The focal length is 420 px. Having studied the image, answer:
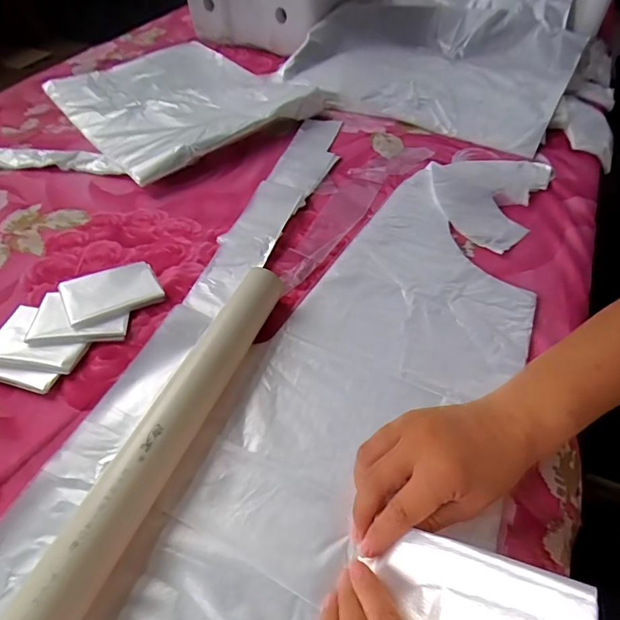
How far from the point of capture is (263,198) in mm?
492

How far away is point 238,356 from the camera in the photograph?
1.120 feet

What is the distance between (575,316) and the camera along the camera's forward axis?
0.393m

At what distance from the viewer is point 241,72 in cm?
71.8

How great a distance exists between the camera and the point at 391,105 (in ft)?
2.023

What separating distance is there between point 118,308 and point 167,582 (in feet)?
0.771

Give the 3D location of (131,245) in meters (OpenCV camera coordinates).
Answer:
(-0.198, -0.071, 0.463)

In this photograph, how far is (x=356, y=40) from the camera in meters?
0.733

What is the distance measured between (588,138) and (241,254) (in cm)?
52.2

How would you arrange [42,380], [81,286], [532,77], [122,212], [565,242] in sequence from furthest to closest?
[532,77]
[122,212]
[565,242]
[81,286]
[42,380]

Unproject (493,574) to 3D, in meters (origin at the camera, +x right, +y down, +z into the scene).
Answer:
(0.097, 0.140, 0.220)

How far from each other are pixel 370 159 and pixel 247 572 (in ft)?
1.598

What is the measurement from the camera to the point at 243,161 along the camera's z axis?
1.844 ft

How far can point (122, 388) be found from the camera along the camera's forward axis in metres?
0.345

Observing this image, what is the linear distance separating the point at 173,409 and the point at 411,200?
1.182ft

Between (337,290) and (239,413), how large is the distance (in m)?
0.154

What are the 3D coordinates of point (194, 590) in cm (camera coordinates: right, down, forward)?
(-7.2, 17.4, 26.0)

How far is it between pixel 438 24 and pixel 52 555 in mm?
874

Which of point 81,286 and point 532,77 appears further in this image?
point 532,77

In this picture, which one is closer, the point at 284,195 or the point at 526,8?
the point at 284,195

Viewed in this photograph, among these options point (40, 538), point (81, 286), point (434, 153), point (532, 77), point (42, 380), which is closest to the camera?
point (40, 538)

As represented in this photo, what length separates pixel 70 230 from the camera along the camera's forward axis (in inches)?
18.98

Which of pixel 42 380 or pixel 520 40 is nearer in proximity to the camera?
pixel 42 380
